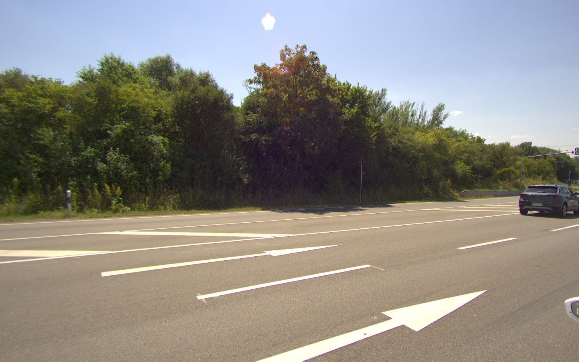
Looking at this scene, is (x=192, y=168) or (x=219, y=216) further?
(x=192, y=168)

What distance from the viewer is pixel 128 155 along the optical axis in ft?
54.5

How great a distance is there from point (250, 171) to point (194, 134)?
4260 mm

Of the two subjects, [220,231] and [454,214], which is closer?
[220,231]

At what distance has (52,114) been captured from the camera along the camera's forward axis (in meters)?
16.0

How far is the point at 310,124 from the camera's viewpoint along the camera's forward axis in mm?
18268

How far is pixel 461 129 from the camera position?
69582 mm

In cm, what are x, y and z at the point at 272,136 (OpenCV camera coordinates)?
(-131, -302, 2007)

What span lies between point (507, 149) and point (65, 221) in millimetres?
60035

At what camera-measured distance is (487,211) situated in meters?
15.2

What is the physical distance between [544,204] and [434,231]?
8.99 meters

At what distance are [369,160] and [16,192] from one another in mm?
23299

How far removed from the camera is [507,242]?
7506 millimetres

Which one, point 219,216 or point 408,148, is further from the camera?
point 408,148

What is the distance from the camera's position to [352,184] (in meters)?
25.8

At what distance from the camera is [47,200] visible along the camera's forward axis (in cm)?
1321

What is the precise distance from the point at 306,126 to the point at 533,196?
12.0 metres

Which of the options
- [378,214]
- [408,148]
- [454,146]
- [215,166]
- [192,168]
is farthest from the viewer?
[454,146]

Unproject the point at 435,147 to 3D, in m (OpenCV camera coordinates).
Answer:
(15.29, -3.70, 31.59)

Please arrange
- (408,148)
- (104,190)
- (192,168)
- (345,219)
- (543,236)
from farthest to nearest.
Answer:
1. (408,148)
2. (192,168)
3. (104,190)
4. (345,219)
5. (543,236)

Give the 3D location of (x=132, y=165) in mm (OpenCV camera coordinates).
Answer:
(-8508, -900, 15913)

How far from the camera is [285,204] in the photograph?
17939mm

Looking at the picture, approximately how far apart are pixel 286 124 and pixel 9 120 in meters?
14.1
